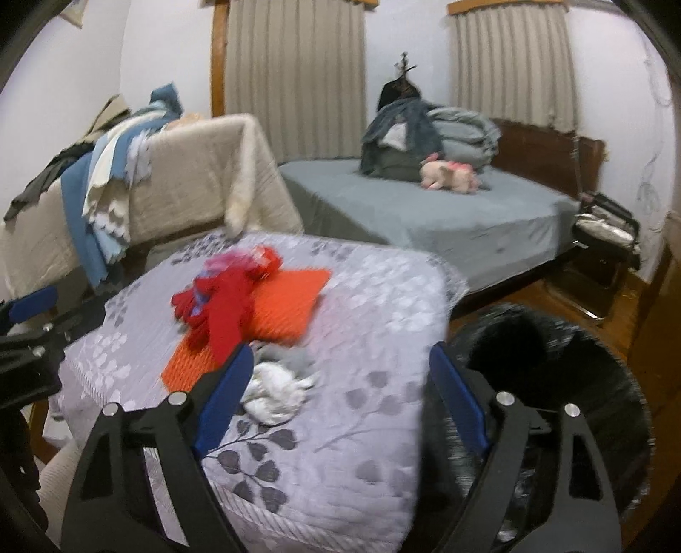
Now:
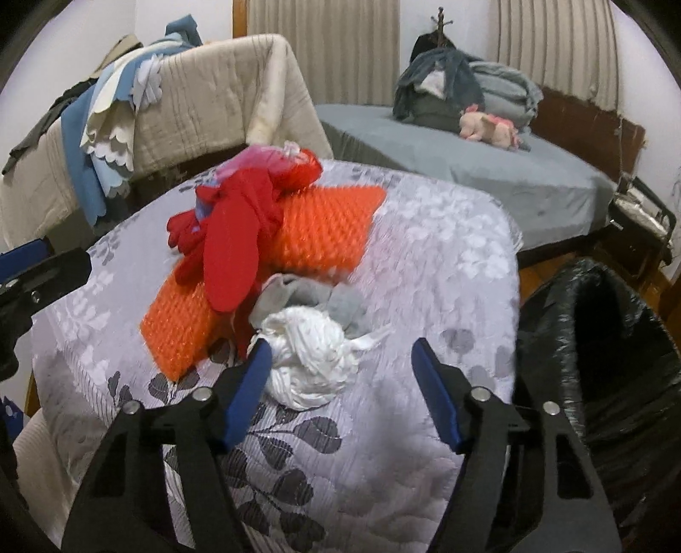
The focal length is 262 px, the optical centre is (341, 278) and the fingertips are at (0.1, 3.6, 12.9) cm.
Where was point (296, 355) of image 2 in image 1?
[266, 390]
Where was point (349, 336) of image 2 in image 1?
[298, 378]
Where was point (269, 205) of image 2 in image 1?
[245, 298]
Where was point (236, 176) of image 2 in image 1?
[222, 275]
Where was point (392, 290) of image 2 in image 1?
[334, 347]
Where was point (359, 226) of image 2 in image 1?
[304, 307]
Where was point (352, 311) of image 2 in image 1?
[300, 363]
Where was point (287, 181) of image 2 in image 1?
[257, 274]
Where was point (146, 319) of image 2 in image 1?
[166, 371]
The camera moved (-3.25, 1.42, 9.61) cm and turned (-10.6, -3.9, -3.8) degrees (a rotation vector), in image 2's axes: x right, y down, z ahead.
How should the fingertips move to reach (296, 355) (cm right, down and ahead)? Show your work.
Match in image 1: (266, 390)
Lens distortion: too large to triangulate
Depth by eye ≈ 11.8 cm
Right of the camera ≈ -2.1 cm
Down from the camera ≈ 3.6 cm
From the fingertips = (right, down, depth) − fingertips = (-2.1, 3.6, 11.8) − (0.1, 3.6, 12.9) = (-2.2, 0.0, -1.1) cm
Between the fingers? maybe
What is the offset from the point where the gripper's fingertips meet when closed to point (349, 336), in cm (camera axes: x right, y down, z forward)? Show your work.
Match in image 1: (298, 378)
Lens distortion: too large to triangulate
Depth by eye ≈ 15.8 cm
Right of the camera = (x − centre x) × depth / focal length = (349 − 341) × 15.8 / 262 = 0.5 cm
Down from the camera = (y − centre y) × depth / focal length = (336 − 278) × 15.8 / 262 = 3.5 cm
From the fingertips = (right, down, depth) − fingertips = (0.5, 3.5, 15.8) − (0.1, 3.6, 12.9) = (0.4, -0.1, 2.9) cm
Between the fingers? no
